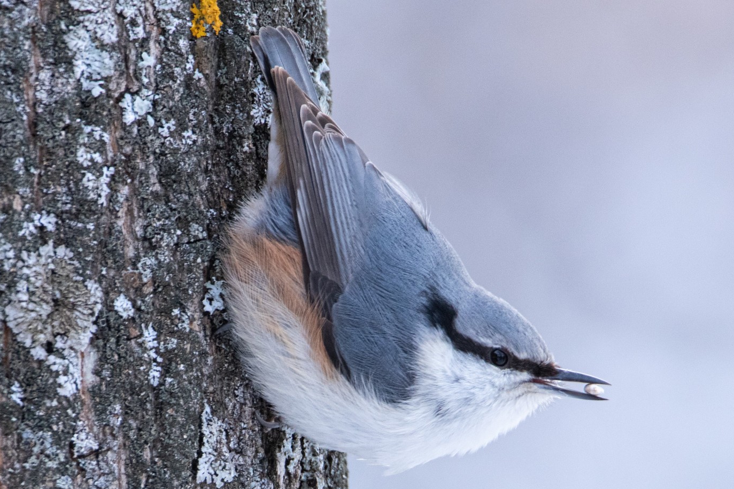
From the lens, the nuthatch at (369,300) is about 11 in away.
